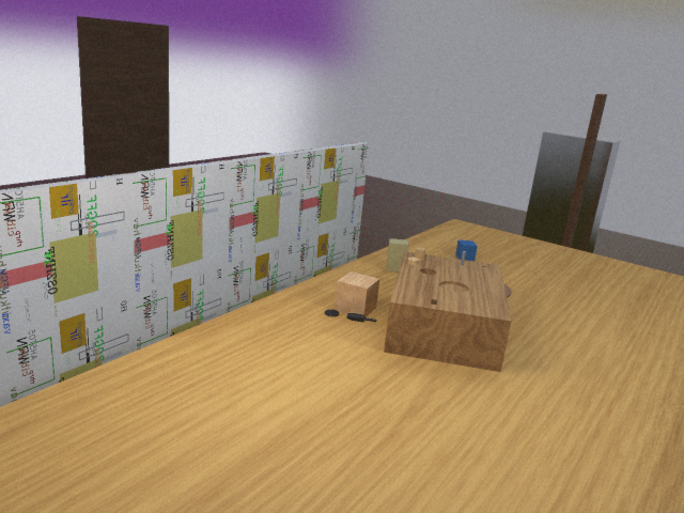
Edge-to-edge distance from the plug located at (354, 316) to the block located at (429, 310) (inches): 0.8 inches
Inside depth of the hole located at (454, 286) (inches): 0.2 inches
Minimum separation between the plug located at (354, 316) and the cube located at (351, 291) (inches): 0.2 inches
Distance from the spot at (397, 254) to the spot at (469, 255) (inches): 7.4 inches
